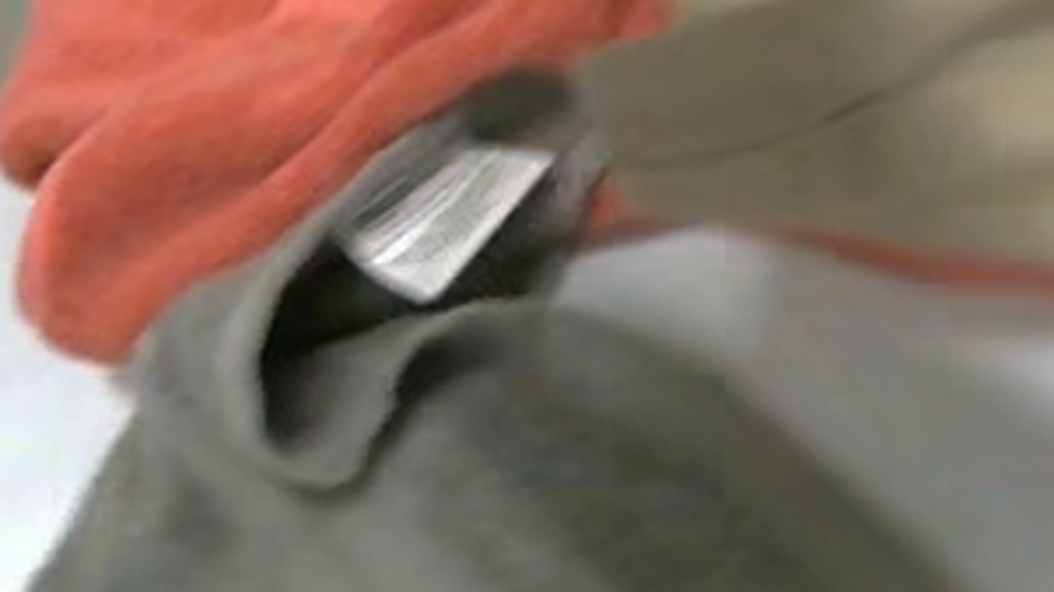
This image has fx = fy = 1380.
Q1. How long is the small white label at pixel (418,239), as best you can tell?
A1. 4.8 cm

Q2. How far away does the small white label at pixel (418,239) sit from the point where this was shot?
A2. 34.1 cm

